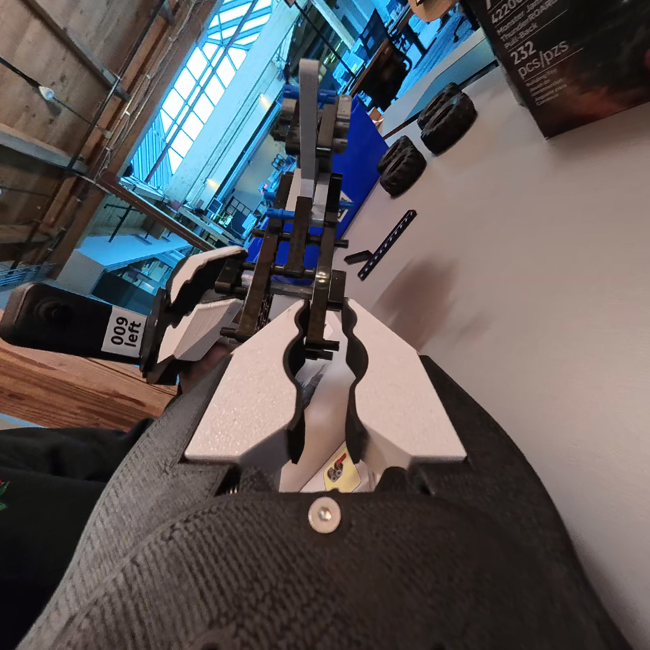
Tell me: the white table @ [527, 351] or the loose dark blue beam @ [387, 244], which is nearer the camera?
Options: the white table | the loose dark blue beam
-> the white table
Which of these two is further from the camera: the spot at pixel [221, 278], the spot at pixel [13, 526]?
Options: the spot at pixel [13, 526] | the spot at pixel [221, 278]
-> the spot at pixel [13, 526]
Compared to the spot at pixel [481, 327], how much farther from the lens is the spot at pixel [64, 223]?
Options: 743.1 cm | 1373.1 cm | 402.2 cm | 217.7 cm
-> 402.2 cm
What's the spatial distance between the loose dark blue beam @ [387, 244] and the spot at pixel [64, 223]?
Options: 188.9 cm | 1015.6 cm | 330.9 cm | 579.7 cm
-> 579.7 cm
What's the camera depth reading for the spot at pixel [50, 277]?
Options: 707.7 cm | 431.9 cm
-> 431.9 cm
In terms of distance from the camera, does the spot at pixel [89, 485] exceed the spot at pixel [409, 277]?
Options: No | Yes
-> Yes
